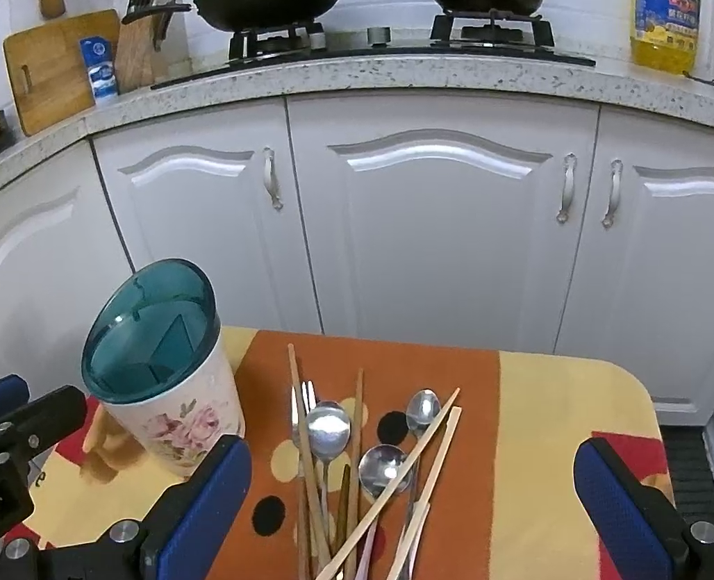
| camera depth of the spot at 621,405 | 332 mm |
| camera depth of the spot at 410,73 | 503 mm |
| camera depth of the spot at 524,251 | 630 mm |
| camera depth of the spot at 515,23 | 690 mm |
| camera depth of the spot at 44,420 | 125 mm |
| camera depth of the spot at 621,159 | 499 mm |
